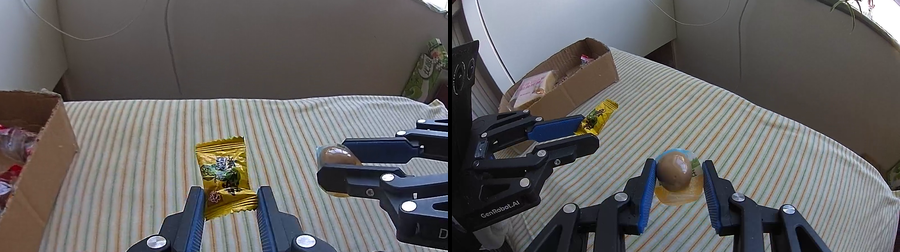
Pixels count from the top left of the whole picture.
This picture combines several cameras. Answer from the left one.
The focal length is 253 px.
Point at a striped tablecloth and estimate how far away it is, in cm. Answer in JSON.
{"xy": [137, 144], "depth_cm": 24.5}
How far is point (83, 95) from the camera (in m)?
0.651
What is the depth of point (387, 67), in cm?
75.5
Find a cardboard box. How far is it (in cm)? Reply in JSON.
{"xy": [46, 168], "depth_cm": 16.4}
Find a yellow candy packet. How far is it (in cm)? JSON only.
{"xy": [224, 172], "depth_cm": 12.6}
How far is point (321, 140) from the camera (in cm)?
28.3
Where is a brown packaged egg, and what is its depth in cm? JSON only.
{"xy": [336, 154], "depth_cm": 15.8}
